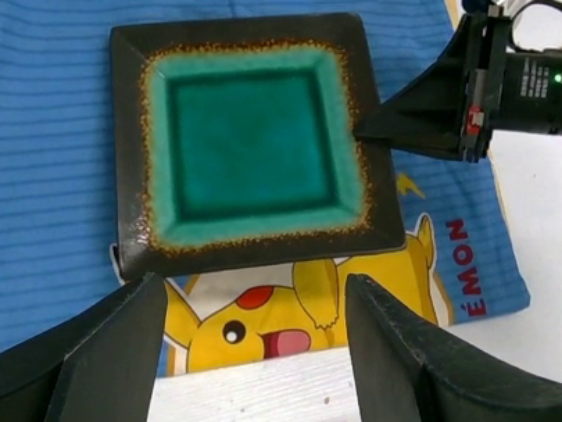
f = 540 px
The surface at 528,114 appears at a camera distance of 38.3 cm.
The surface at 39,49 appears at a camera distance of 41.9 cm.
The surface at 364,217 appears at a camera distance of 40.8 cm.
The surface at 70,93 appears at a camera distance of 42.0 cm.
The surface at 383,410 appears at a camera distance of 10.0 cm.
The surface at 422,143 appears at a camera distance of 40.8 cm.
